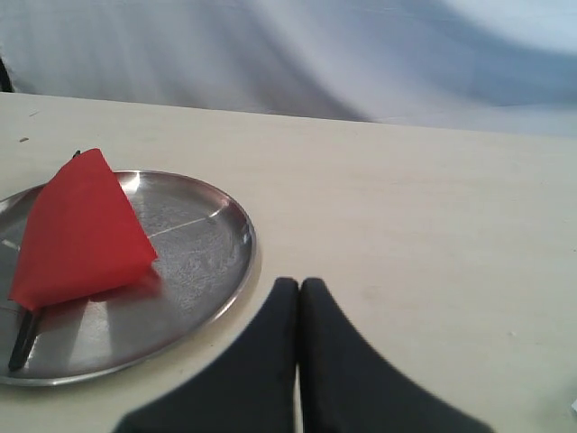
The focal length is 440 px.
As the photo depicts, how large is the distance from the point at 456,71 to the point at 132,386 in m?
0.935

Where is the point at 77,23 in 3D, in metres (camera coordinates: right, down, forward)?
(-0.487, -0.409, 1.043)

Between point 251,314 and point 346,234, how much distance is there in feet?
0.459

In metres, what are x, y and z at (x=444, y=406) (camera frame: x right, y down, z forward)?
(0.022, 0.029, 0.063)

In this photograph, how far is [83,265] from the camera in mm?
352

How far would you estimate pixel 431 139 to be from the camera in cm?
65.1

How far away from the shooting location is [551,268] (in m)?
0.420

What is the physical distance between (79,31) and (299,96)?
53.9 centimetres

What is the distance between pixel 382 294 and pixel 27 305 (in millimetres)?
277

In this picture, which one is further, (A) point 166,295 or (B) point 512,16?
(B) point 512,16

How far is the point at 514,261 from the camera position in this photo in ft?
1.399

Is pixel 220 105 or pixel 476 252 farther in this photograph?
pixel 220 105

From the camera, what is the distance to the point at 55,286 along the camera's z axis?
0.339m

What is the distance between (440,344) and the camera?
340mm

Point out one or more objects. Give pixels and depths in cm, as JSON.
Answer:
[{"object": "flag", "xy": [82, 230], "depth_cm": 37.5}, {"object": "tray", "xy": [194, 244], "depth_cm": 41.8}]

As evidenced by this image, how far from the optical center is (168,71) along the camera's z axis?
1.092m

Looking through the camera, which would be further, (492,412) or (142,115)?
(142,115)

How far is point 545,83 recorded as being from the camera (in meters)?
0.964
